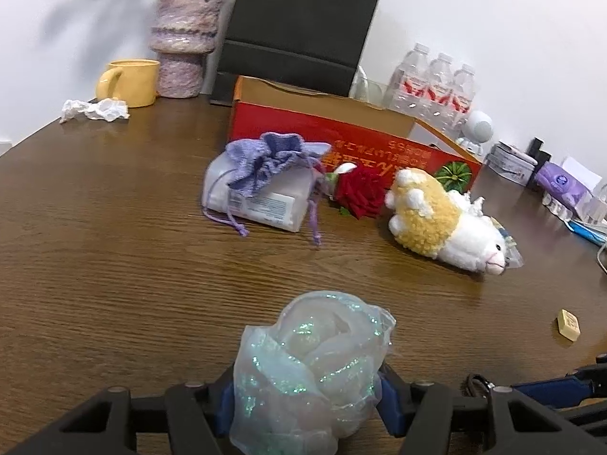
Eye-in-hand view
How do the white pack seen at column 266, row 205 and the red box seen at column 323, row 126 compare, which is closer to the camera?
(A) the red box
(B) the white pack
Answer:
(B)
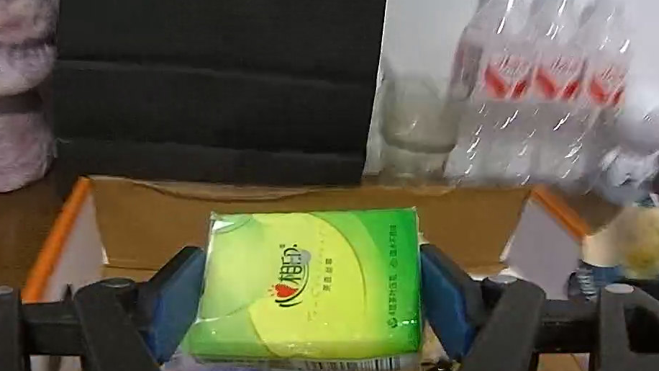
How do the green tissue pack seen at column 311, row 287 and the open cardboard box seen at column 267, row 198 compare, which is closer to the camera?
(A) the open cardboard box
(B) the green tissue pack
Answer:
(B)
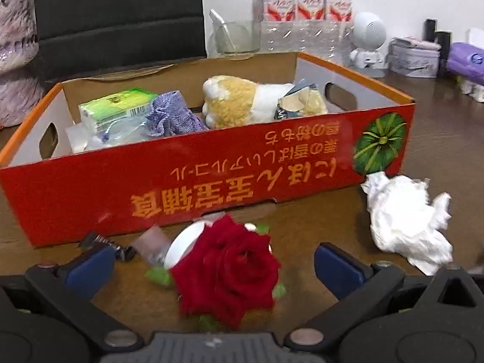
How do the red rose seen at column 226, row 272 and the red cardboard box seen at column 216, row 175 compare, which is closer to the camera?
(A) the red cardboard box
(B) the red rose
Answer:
(B)
